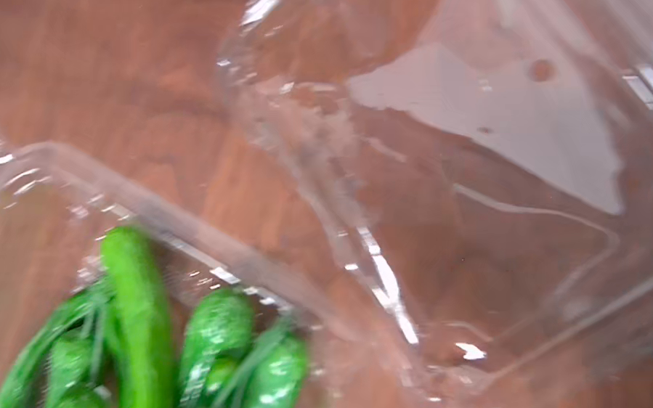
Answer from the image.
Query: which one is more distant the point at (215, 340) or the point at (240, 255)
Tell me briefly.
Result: the point at (240, 255)
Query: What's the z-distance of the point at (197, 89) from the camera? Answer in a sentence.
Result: The point at (197, 89) sits about 20.0 centimeters away.
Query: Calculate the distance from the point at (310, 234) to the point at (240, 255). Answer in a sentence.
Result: My estimate is 2.9 centimeters.
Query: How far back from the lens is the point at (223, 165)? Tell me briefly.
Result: Roughly 19.6 centimeters from the viewpoint.
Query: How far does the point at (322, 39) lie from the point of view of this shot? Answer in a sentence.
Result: The point at (322, 39) sits about 20.4 centimeters away.
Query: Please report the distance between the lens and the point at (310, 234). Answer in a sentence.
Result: That's 19.3 centimeters.
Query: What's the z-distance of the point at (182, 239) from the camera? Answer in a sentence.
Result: It's roughly 19.1 centimeters from the lens.
